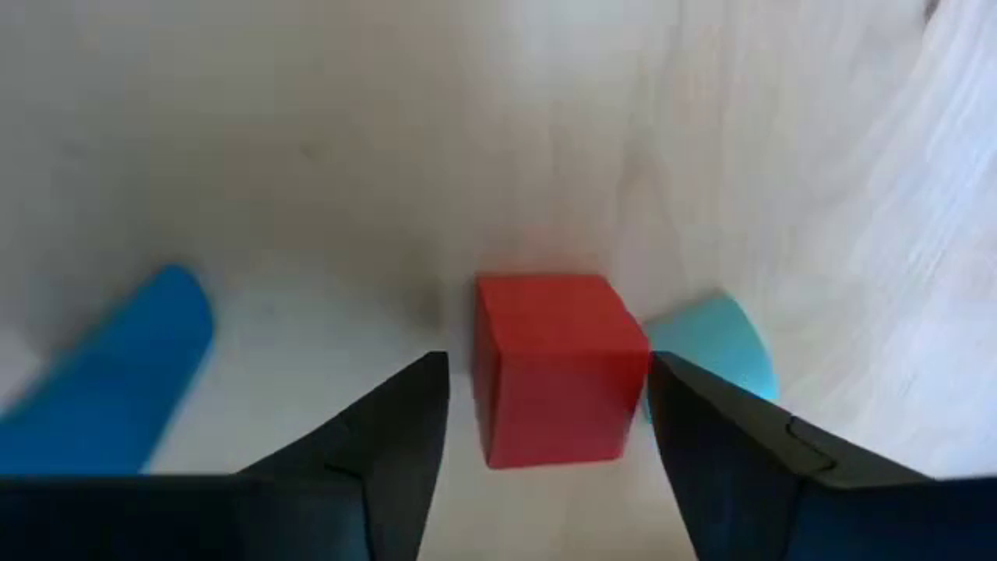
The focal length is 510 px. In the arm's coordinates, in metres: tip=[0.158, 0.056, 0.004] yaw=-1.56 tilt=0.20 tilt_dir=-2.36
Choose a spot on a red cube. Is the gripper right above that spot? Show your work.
Red cube: at (556, 366)
Going straight down, the gripper lands at: (548, 369)
Gap right in the picture ≈ -0.002 m
Gap up in the picture ≈ 0.012 m
Picture right, in the arm's axes = (cos(yaw), sin(yaw)) = (cos(-1.56), sin(-1.56)) = (0.011, -1.000)
Picture up, in the arm's axes = (-sin(yaw), cos(yaw)) = (1.000, 0.011)
Move = gap right * picture right + gap up * picture up = -0.002 * (0.011, -1.000) + 0.012 * (1.000, 0.011) = (0.012, 0.002) m
Target = tip + move = (0.158, 0.056) + (0.012, 0.002) = (0.170, 0.058) m
Distance to move = sqrt(0.012^2 + 0.002^2) = 0.012 m
Lined up (within 0.02 m)? 0.012 < 0.02, so yes
